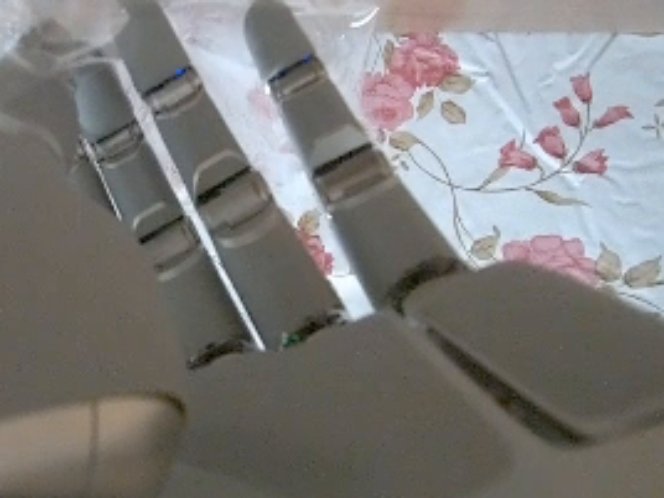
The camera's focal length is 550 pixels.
- What distance is the surface at [571, 189] from the camera at?
- About 55.6 centimeters.
- Depth to the surface at [613, 157], please.
- About 54.9 centimeters.
- What's the range from the camera to the surface at [578, 85]?
- About 54.0 centimeters.
- Determine the distance from the surface at [385, 115] to the surface at [571, 189].
- About 15.8 centimeters.
- Work out how far the surface at [439, 115] is from the surface at [590, 73].
- About 11.1 centimeters.
